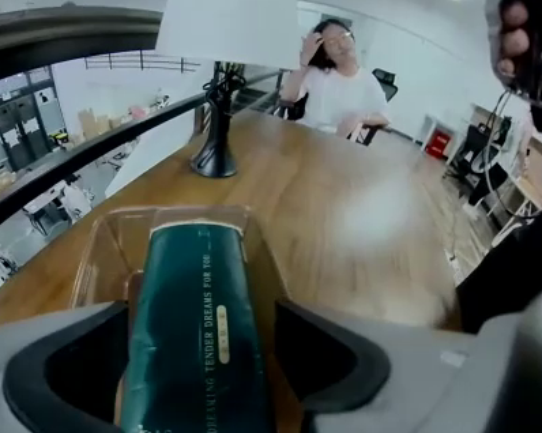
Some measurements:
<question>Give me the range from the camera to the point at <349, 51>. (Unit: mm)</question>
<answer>Its depth is about 847 mm.</answer>
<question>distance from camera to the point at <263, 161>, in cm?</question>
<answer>About 44.9 cm from the camera.</answer>
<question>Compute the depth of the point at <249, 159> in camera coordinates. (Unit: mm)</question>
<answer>440 mm from the camera.</answer>
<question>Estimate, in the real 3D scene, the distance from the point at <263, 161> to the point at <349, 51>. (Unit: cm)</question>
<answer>They're about 88.5 cm apart.</answer>
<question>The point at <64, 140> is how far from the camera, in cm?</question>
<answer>It's 475.6 cm away.</answer>
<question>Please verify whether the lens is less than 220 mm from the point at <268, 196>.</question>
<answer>No.</answer>
